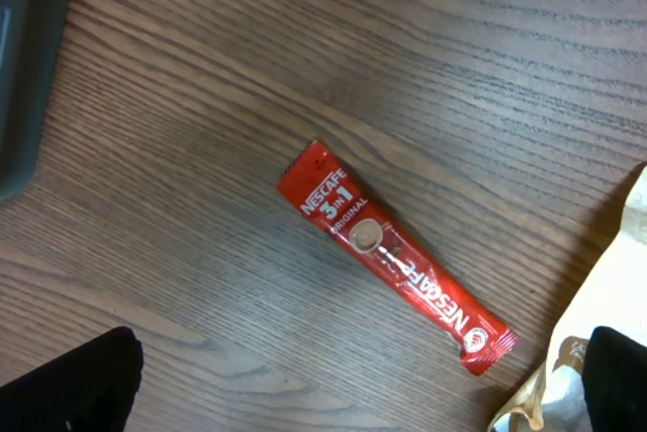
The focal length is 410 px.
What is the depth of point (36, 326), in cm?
26.2
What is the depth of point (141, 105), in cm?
21.3
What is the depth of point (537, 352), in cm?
23.3
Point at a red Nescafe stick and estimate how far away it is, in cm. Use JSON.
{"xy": [321, 189], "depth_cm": 20.8}
